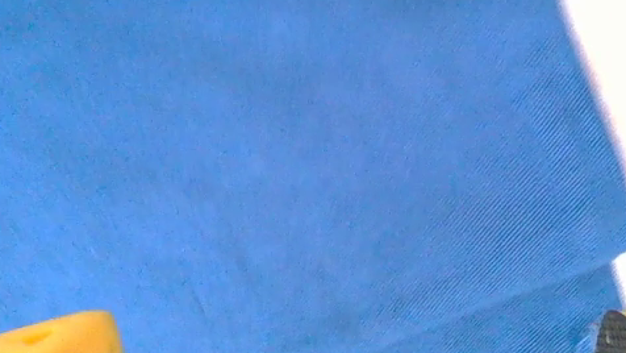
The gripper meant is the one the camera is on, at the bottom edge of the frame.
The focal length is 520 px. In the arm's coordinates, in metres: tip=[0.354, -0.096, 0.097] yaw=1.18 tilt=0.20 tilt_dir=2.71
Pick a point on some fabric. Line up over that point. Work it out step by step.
Fabric: pixel (267, 83)
Going straight down, the gripper lands at: (357, 169)
Error right in the image ≈ -0.031 m
Error up in the image ≈ 0.031 m
Image right, in the arm's axes = (cos(yaw), sin(yaw)) = (cos(1.18), sin(1.18)) = (0.381, 0.925)
Image up, in the arm's axes = (-sin(yaw), cos(yaw)) = (-0.925, 0.381)
Move = error right × image right + error up × image up = -0.031 × (0.381, 0.925) + 0.031 × (-0.925, 0.381) = (-0.040, -0.017) m
Goal = tip + move = (0.354, -0.096) + (-0.040, -0.017) = (0.314, -0.113) m
Length of the move = √((-0.040)² + (-0.017)²) = 0.043 m
Lined up before the move (within 0.02 m)? 0.043 ≥ 0.02, so no
